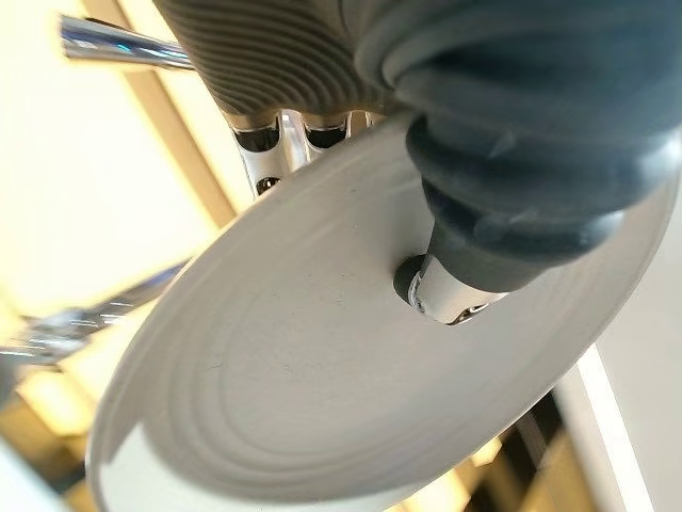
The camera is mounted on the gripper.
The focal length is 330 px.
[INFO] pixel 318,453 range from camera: 0.168 m
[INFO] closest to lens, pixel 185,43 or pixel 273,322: pixel 185,43
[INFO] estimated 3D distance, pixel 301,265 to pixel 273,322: 0.025 m
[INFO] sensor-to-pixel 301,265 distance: 0.088 m
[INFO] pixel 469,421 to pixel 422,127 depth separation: 0.140 m
